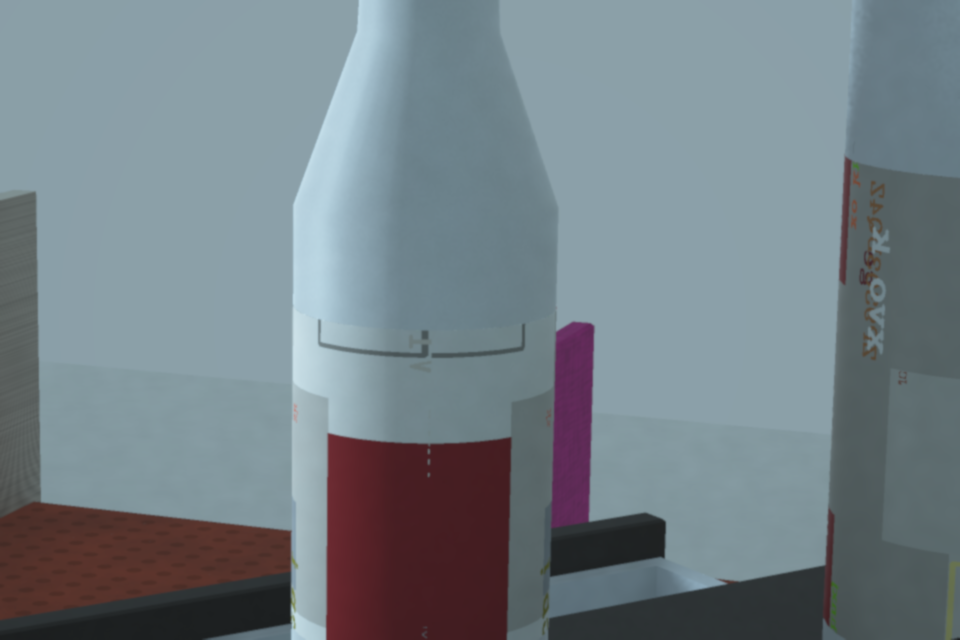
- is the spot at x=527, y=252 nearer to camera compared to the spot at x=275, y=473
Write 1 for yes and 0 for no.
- 1
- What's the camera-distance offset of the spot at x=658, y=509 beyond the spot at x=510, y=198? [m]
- about 4.21 metres
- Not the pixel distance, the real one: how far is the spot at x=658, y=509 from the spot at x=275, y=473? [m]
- about 0.79 metres
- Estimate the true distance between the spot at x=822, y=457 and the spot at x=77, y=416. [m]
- about 1.64 metres
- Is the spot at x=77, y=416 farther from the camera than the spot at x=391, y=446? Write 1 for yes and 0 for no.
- 1
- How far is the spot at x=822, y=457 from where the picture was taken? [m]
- about 5.18 metres
